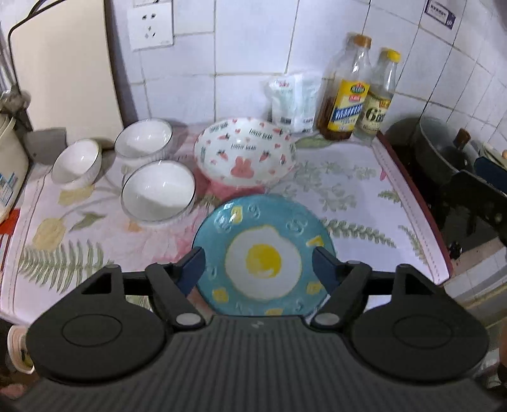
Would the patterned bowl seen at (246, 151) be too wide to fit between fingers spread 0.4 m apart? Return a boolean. false
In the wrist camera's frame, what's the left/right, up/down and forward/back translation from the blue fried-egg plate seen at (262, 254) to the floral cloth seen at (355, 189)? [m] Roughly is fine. right 0.19, up 0.10, forward 0.12
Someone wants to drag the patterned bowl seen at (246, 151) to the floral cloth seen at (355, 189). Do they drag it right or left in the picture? right
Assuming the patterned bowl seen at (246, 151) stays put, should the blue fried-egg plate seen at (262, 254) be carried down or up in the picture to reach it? up
